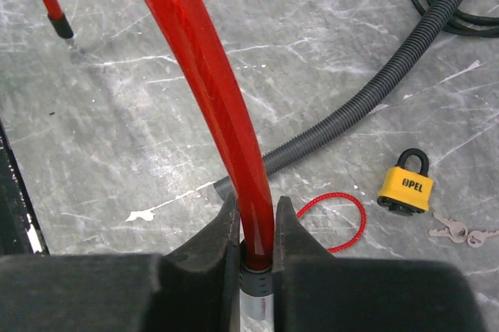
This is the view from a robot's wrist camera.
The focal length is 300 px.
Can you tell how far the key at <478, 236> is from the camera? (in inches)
About 13 inches.
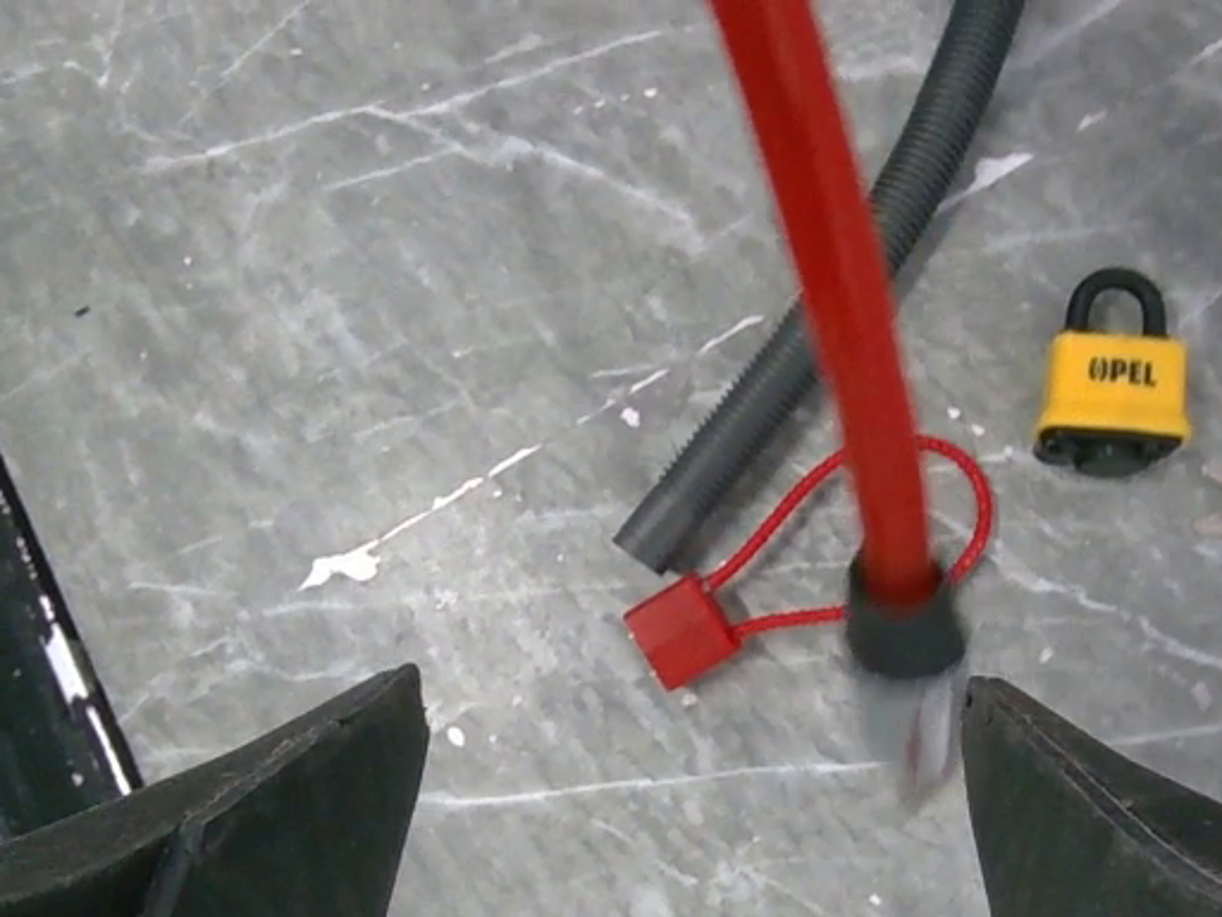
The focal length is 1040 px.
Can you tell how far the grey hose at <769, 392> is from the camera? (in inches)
About 15 inches.
